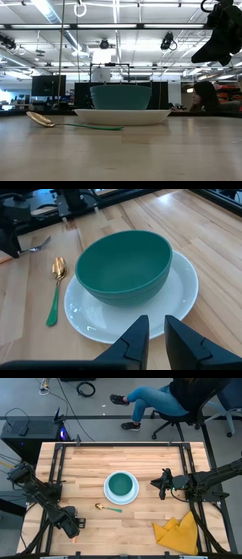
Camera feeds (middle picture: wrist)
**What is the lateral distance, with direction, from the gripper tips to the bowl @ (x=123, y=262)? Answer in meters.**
Roughly 0.046 m to the left.

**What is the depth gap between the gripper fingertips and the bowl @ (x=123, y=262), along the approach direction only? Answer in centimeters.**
Something like 24.9 cm.

